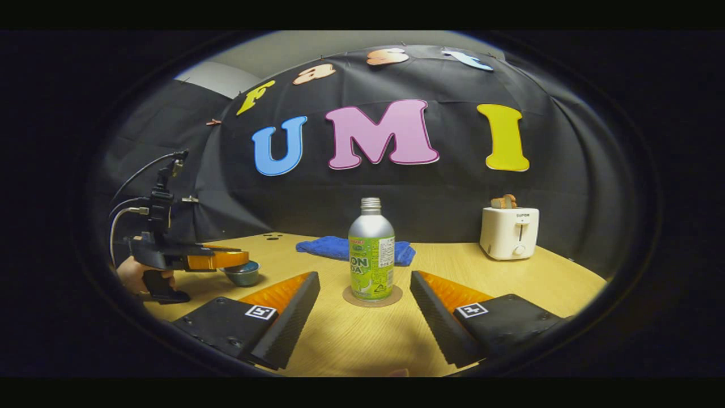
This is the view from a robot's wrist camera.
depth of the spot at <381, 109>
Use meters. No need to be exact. Maybe 0.44 meters.
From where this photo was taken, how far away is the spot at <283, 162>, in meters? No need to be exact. I'd estimate 0.58 meters.
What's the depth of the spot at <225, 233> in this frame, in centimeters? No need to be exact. Maybe 63 centimeters.
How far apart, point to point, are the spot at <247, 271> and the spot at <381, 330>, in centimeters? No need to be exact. It's about 24 centimeters.
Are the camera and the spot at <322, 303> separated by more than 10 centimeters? Yes
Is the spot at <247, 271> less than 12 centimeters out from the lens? No
